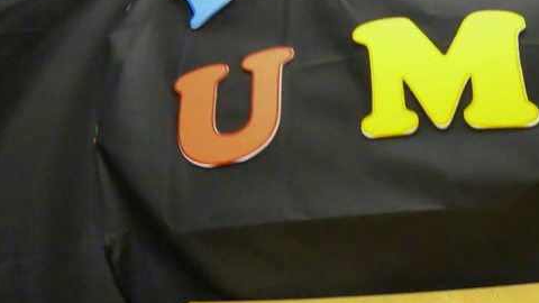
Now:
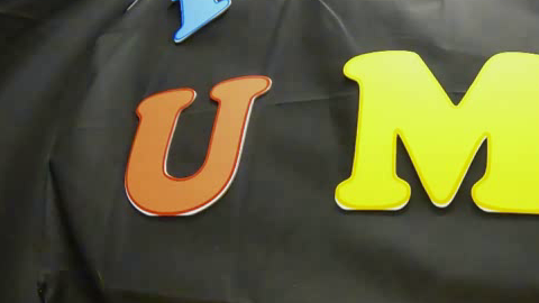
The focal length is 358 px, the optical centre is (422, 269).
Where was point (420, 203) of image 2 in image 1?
[427, 127]
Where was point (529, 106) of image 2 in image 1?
[501, 50]
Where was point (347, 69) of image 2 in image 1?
[355, 35]
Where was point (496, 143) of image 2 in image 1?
[479, 79]
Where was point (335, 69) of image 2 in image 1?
[345, 36]
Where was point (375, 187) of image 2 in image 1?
[391, 119]
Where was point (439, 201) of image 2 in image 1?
[441, 124]
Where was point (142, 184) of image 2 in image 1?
[196, 144]
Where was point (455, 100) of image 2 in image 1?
[443, 51]
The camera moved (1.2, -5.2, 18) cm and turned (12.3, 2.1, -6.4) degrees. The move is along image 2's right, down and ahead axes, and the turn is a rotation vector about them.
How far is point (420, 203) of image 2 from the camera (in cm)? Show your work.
Match in image 1: (427, 127)
Lens distortion: too large to triangulate
Depth: about 47.9 cm
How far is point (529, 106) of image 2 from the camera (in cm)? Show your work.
Match in image 1: (501, 50)
Lens distortion: too large to triangulate
Depth: about 47.7 cm
